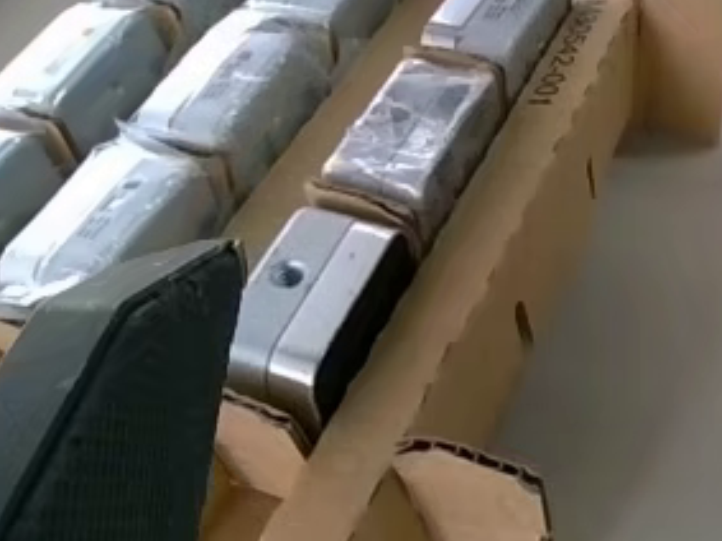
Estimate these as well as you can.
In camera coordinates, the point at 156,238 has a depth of 20.1 cm.
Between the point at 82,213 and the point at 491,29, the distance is 9.7 cm.
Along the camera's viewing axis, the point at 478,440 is 19.6 cm out.
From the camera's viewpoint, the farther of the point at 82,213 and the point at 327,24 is the point at 327,24.
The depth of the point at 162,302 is 8.2 cm.
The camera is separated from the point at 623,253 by 23.6 cm.
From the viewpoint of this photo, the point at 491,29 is 22.6 cm away.
